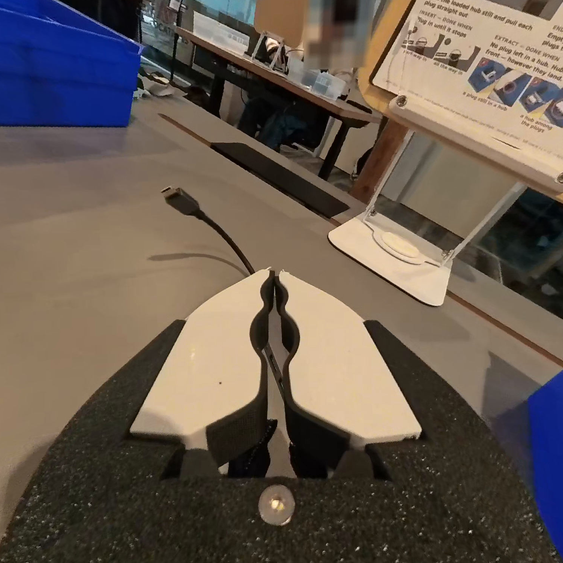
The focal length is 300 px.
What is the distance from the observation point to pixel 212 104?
2.345 metres

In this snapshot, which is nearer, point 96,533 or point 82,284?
point 96,533

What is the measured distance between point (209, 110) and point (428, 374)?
8.913 feet

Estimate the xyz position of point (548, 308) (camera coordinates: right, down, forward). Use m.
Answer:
(2.135, 0.228, 2.430)

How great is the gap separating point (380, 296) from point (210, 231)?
19.8cm

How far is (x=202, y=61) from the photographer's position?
1.950 m

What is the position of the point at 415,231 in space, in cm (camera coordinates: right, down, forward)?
(135.0, -48.7, 307.8)

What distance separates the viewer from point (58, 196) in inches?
10.63

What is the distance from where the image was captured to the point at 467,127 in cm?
34.9

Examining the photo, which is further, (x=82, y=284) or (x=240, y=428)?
(x=82, y=284)

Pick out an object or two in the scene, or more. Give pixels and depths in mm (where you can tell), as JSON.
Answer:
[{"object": "small plug", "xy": [180, 200], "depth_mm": 221}, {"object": "black strip", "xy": [279, 179], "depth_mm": 527}, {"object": "white stand", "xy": [392, 256], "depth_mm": 429}, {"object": "instruction board", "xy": [501, 54], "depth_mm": 343}, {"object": "slim grey hub", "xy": [277, 361]}, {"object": "grey table", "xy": [34, 249], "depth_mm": 214}]

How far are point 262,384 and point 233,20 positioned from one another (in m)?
5.240

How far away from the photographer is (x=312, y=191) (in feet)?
1.768

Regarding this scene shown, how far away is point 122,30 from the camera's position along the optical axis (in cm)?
289.3

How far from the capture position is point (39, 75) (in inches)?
12.89

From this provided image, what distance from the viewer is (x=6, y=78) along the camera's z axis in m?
0.307

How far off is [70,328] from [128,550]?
17.0cm
